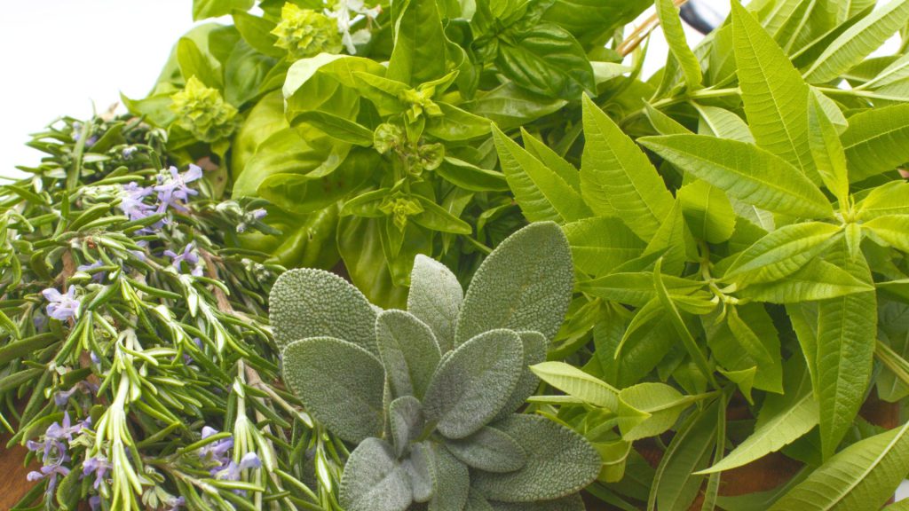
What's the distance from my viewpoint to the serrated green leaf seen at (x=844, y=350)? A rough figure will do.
36 cm from the camera.
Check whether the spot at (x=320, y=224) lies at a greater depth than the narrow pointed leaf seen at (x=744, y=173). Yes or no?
yes
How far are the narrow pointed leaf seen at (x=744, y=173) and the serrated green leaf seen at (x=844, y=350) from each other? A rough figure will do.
Somewhere around 7 cm.
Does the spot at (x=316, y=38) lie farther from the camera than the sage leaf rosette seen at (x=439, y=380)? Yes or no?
yes
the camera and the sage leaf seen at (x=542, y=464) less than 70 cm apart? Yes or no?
yes
